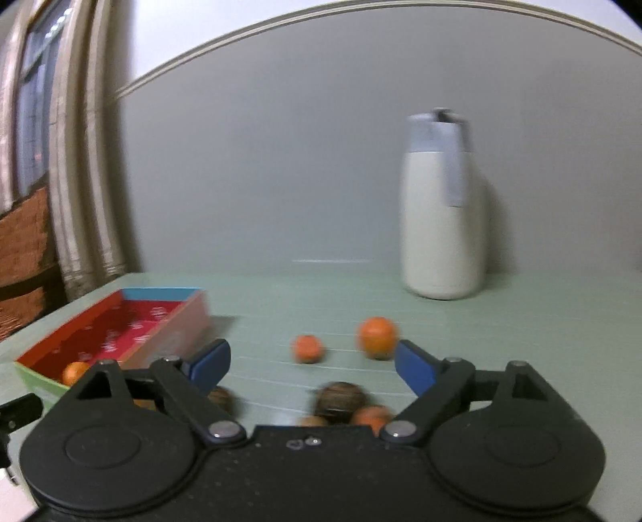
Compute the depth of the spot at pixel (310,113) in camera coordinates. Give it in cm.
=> About 51.0 centimetres from the camera.
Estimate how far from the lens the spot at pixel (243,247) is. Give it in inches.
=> I'd say 25.4 inches.
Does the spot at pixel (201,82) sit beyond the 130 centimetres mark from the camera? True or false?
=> false
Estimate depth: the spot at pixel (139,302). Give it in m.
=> Approximately 0.417 metres.
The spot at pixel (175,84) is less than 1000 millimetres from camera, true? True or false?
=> true
